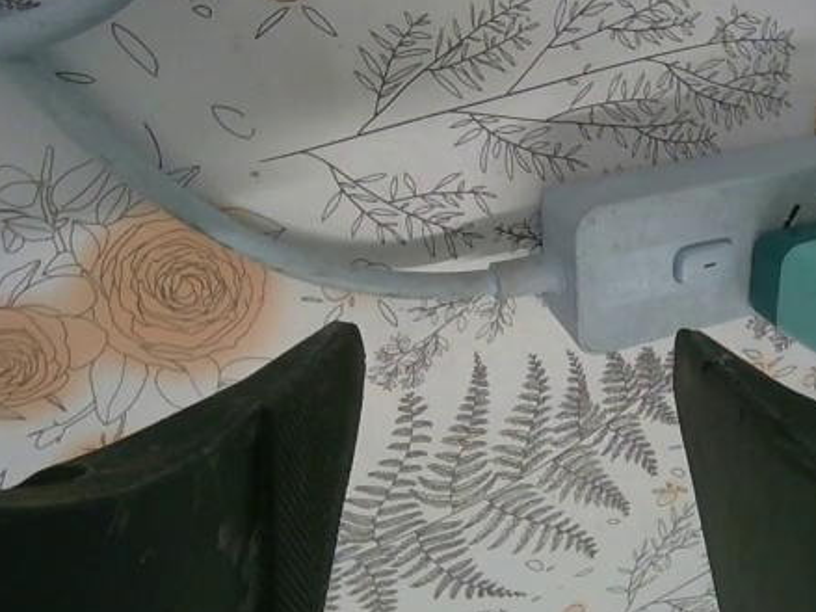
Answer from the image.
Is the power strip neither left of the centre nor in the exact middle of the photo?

Yes

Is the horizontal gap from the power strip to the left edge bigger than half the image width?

Yes

